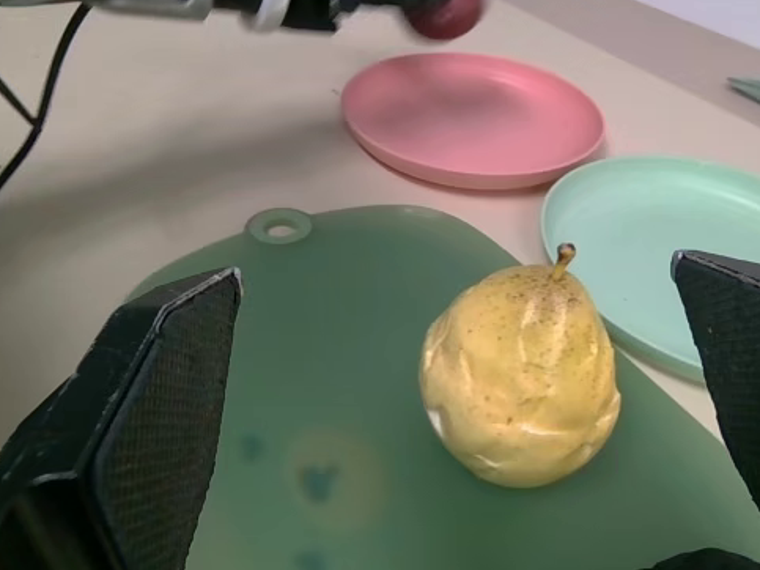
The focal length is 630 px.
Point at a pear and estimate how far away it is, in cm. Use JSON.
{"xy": [521, 397], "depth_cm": 20.1}
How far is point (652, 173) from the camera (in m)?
0.41
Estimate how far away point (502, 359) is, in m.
0.20
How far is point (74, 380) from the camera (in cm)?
6.5
